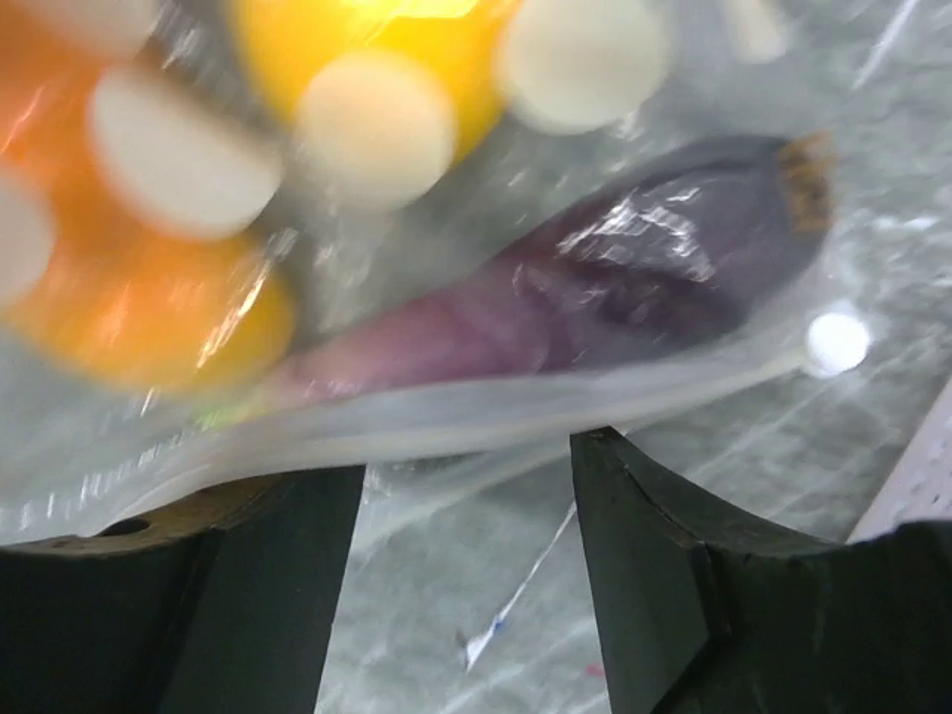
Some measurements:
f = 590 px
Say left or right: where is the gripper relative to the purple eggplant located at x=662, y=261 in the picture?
Left
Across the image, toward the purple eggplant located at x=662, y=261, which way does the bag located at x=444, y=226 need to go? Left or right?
Right
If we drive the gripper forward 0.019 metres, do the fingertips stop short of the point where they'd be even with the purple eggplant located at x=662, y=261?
Yep
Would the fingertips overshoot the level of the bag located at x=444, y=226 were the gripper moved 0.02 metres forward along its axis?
Nope
